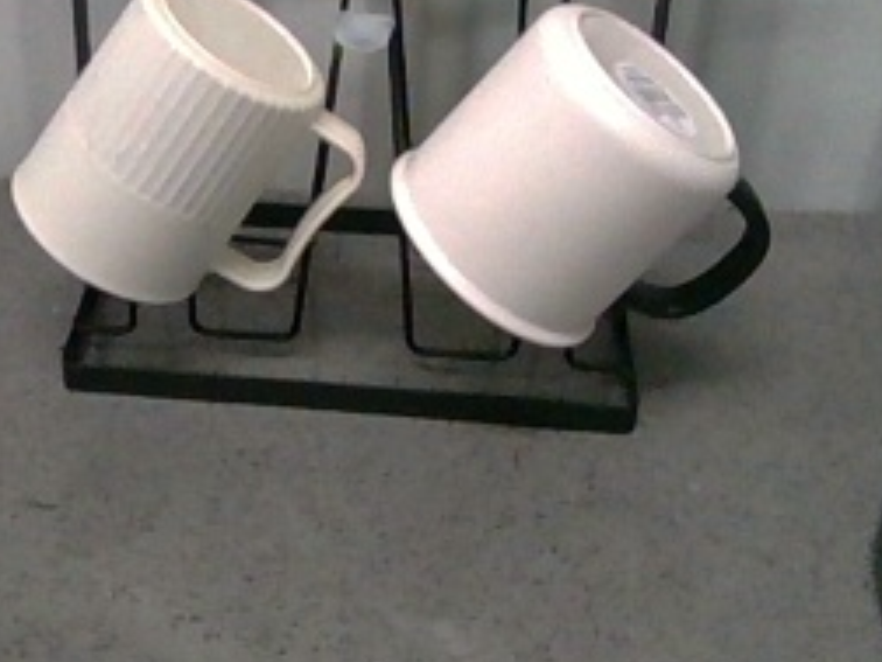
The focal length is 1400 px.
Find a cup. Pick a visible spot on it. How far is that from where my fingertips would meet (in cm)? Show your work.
Where the fingertips would meet: at (360, 509), depth ≈ 10.0 cm
Cup: at (197, 99), depth ≈ 46.7 cm
Forward = object depth − fingertip depth = 46.7 − 10.0 = 36.7 cm
Right of the fingertips ≈ -2.6 cm
Down from the fingertips ≈ -5.5 cm
Straight-line distance = √(forward² + right² + down²) = √(36.7² + (-2.6)² + (-5.5)²) = 37.2 cm
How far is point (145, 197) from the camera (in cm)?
48.6
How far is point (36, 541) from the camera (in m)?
0.485
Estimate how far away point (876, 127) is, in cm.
66.3
